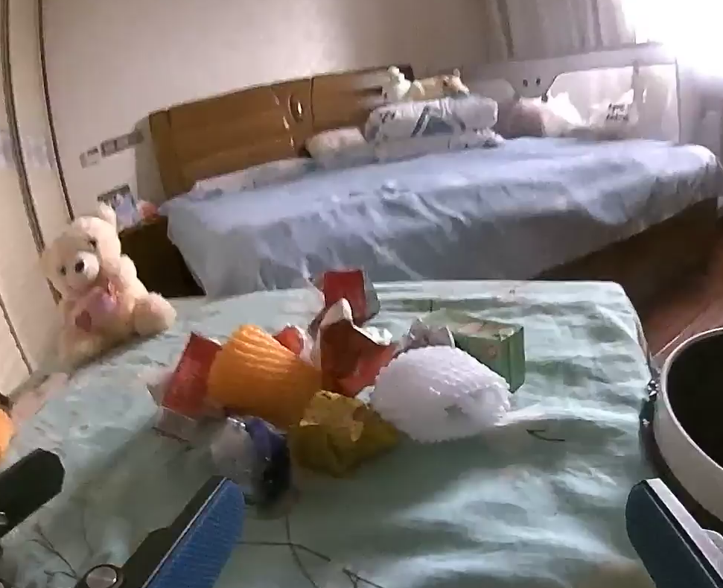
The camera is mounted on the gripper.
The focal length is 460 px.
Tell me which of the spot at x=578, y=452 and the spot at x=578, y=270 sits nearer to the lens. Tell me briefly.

The spot at x=578, y=452.

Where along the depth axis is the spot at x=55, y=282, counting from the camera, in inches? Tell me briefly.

Roughly 22.3 inches from the viewpoint.

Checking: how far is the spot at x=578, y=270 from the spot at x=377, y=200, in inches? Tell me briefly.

Close to 20.9 inches.

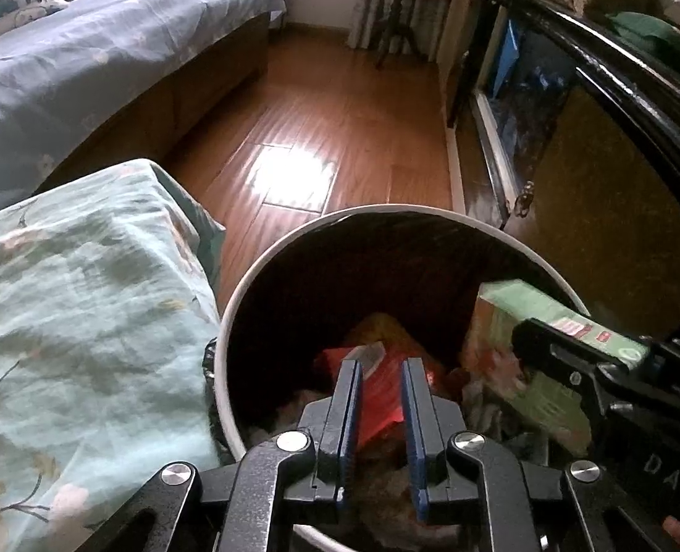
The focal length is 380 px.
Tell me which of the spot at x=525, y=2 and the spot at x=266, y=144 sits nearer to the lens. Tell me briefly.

The spot at x=525, y=2.

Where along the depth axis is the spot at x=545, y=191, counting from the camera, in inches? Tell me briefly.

Roughly 17.5 inches from the viewpoint.

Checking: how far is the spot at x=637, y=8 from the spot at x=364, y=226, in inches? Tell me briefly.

Close to 30.7 inches.

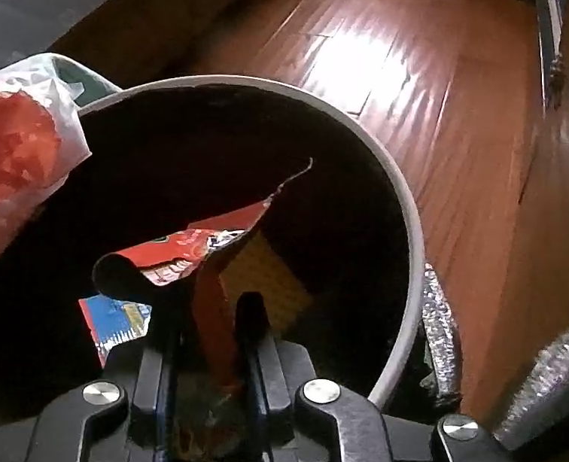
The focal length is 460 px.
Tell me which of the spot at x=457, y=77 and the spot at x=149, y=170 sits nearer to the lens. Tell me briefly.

The spot at x=149, y=170.

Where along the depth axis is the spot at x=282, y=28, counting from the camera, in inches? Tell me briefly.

Roughly 48.1 inches from the viewpoint.

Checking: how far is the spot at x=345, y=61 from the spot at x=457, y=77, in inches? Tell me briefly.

Close to 11.2 inches.

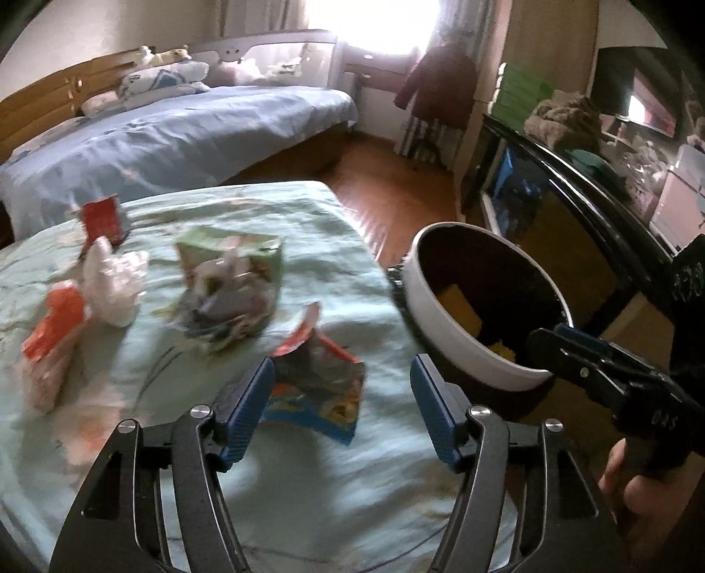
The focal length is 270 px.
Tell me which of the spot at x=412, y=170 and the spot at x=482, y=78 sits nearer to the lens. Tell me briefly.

The spot at x=482, y=78.

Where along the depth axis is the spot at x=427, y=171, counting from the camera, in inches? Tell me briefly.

Roughly 81.3 inches from the viewpoint.

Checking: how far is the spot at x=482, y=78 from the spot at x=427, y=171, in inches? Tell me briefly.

Close to 37.9 inches.

